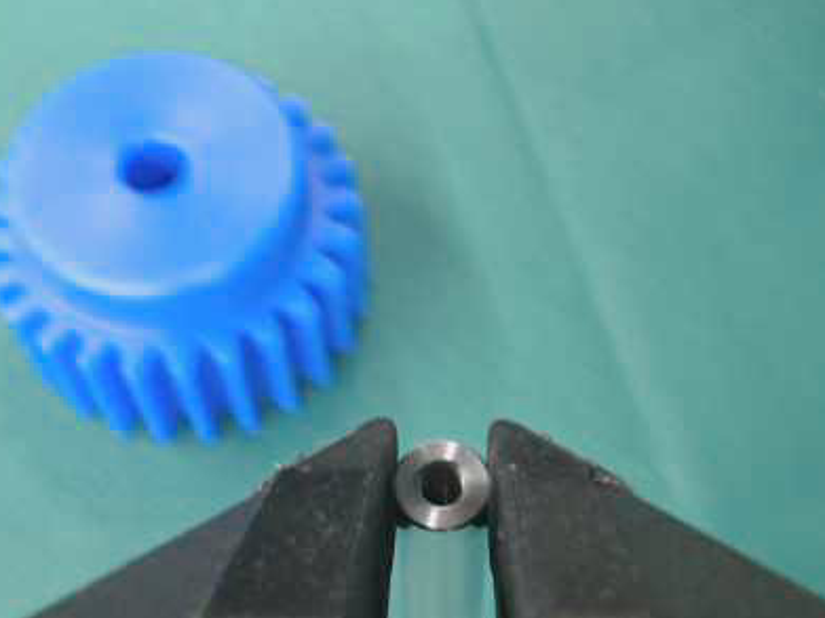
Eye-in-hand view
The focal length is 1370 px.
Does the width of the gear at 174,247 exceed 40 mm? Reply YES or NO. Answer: YES.
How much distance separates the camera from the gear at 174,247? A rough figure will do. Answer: It's 26 cm away.
